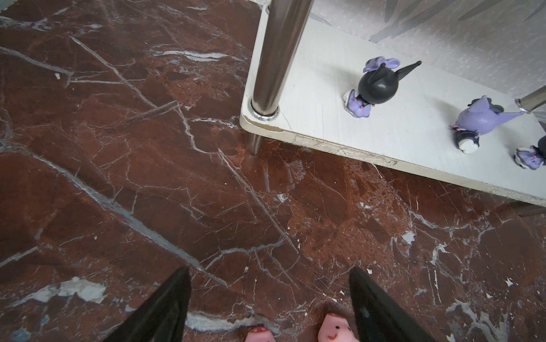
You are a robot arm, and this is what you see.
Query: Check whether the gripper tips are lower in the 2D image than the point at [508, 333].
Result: No.
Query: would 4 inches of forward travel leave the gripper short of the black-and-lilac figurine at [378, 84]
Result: yes
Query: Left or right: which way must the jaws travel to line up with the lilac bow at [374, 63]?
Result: It's right for the lilac bow at [374, 63].
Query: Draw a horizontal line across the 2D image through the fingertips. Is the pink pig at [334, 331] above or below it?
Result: In the 2D image, the pink pig at [334, 331] is below the fingertips.
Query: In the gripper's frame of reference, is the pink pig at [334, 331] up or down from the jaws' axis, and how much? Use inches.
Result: It's 3.8 inches down.
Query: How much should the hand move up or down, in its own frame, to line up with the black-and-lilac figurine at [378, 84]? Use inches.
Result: Go 2.9 inches up.
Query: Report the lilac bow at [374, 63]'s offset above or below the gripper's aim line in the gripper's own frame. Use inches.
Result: Go 3.6 inches up.
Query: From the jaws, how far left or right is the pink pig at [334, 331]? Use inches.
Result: Roughly 2.1 inches to the right.
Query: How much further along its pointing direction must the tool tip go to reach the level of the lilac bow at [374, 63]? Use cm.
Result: 13.7 centimetres ahead.
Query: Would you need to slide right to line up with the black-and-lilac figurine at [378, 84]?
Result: yes
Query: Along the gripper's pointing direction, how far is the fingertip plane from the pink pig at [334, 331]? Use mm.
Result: About 23 millimetres along the axis.
